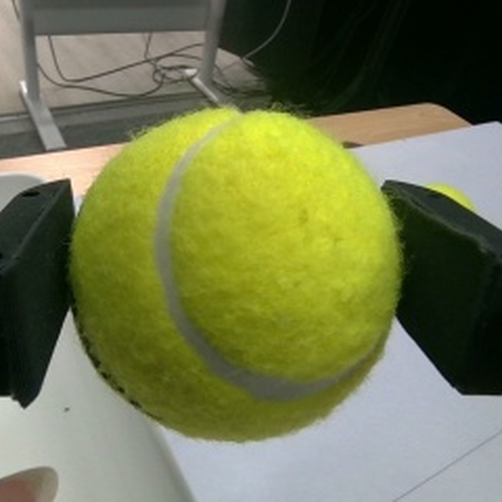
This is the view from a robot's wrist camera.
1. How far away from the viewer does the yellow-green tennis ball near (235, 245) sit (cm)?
6.0 centimeters
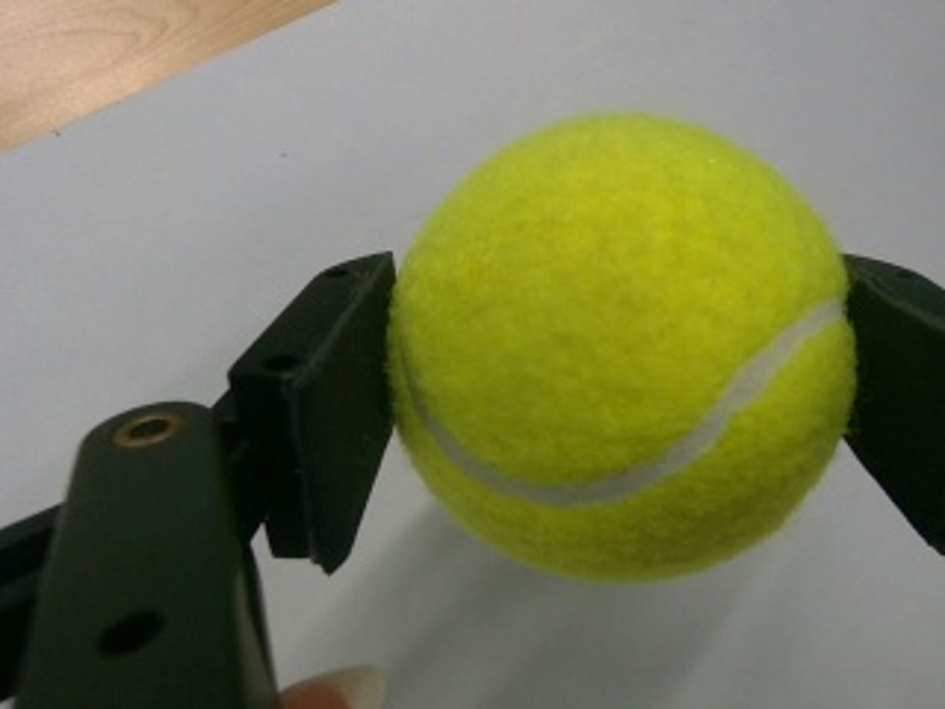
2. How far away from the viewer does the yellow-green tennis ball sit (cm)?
6.1 centimeters
